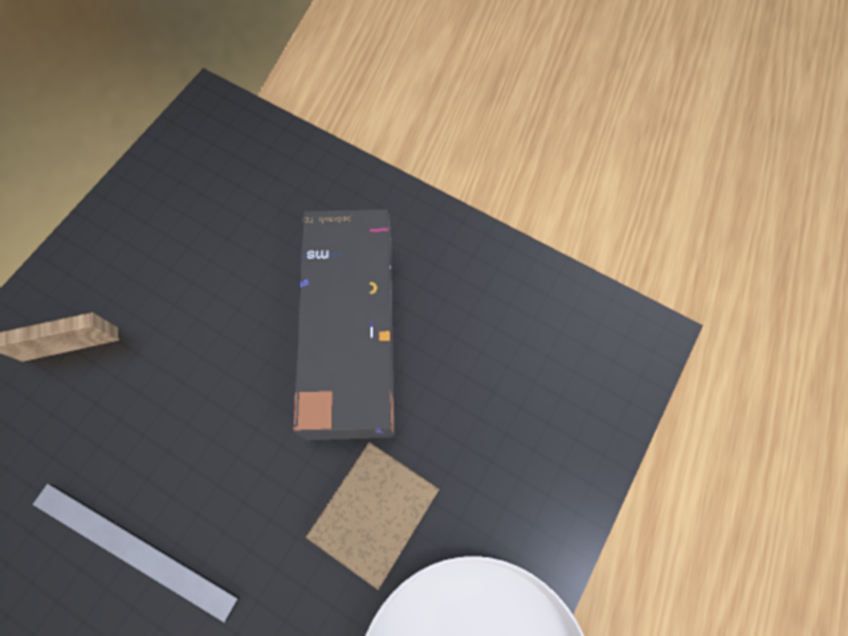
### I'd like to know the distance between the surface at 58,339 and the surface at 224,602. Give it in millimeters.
198

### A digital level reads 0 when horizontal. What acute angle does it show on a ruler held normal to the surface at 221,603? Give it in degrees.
90

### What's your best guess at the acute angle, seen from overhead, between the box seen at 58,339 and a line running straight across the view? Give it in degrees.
14

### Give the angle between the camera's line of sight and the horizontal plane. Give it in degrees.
71

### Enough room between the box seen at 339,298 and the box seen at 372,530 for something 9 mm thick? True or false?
False

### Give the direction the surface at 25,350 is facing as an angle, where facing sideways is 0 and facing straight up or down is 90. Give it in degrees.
0

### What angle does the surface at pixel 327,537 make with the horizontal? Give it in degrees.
0

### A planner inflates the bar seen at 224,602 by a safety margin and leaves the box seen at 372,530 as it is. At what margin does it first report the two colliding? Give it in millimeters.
53

